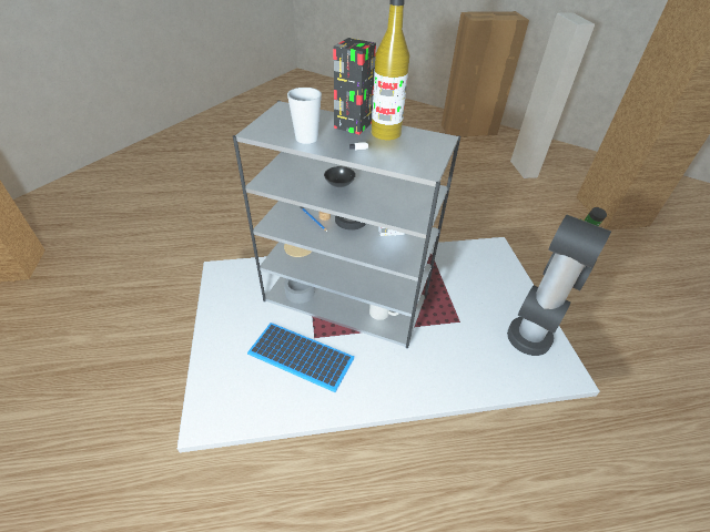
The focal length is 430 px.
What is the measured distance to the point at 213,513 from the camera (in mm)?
1639

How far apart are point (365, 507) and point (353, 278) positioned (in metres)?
0.963

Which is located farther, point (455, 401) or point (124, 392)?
point (124, 392)

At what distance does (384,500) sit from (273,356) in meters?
0.845

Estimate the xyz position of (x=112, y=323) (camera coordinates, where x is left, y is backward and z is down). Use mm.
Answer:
(1288, -2276, 303)

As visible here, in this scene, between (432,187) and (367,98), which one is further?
(432,187)

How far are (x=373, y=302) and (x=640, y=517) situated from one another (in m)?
1.430

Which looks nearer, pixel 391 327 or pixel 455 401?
pixel 455 401

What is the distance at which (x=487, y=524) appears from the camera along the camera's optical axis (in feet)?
5.368

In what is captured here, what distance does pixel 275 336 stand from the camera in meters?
1.344

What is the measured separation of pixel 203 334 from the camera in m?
1.364

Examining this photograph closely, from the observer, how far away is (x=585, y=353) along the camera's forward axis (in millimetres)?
2217

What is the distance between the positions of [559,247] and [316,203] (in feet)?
2.098

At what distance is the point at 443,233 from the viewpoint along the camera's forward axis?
2.886 meters

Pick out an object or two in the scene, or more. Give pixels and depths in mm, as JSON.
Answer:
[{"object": "cup", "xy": [305, 113], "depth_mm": 968}, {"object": "keyboard", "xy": [302, 356], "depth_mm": 1297}, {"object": "bottle", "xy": [391, 78], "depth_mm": 949}]

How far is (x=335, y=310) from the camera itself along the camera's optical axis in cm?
143.0

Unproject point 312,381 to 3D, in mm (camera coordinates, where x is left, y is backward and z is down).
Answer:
(124, -1243, 336)

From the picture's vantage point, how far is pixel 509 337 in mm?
1366
